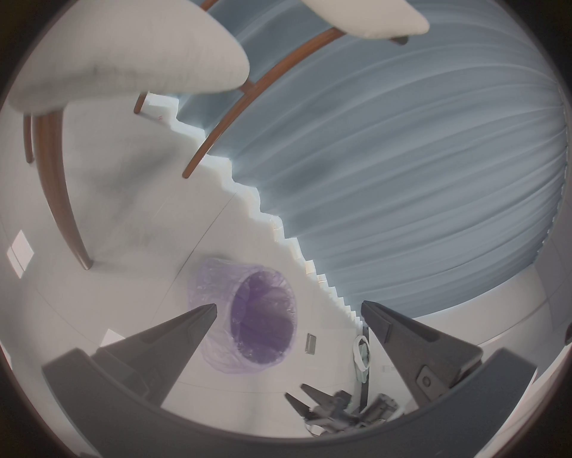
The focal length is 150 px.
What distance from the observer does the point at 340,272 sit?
1.072 metres

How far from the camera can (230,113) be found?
0.324m

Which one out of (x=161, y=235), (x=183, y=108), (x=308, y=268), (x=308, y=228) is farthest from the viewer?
(x=308, y=268)

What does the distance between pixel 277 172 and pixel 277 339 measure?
2.125 ft

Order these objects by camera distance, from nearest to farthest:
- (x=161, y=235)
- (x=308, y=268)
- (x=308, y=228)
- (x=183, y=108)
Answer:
(x=161, y=235)
(x=183, y=108)
(x=308, y=228)
(x=308, y=268)

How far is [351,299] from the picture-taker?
1286 millimetres

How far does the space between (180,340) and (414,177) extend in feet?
2.649

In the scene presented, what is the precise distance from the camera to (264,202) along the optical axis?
29.94 inches

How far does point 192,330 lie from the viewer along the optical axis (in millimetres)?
64

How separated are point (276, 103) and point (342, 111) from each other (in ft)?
0.745

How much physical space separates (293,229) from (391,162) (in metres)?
0.577

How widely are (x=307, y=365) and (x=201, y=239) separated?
87.2 centimetres

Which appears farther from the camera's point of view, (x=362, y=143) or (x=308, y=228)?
(x=308, y=228)

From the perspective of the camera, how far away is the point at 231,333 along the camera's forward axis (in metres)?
0.238

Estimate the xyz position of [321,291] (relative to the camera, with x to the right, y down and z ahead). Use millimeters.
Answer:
(270, 474, 1118)

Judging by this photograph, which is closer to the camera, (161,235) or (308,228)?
(161,235)

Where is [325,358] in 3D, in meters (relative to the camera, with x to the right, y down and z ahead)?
(0.277, 0.900, 0.869)

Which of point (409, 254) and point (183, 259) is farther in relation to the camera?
point (409, 254)

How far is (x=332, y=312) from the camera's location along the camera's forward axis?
1.171 metres

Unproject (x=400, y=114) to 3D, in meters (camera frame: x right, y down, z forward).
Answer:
(0.414, -0.415, 0.395)

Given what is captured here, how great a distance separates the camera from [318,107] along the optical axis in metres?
0.447

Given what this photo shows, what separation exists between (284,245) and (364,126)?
0.719 meters

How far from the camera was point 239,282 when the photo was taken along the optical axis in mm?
291
